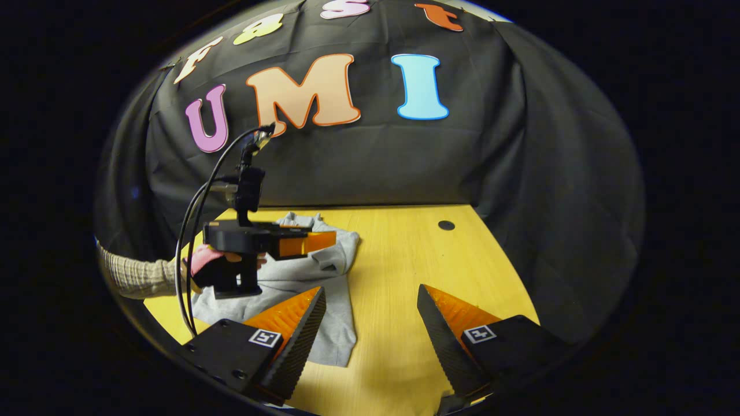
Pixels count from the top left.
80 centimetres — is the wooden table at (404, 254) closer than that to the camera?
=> Yes.
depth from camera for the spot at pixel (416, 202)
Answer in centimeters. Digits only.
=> 66.9
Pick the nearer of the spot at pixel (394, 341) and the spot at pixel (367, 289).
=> spot at pixel (394, 341)
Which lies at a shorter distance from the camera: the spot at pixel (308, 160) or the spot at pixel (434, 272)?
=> spot at pixel (434, 272)
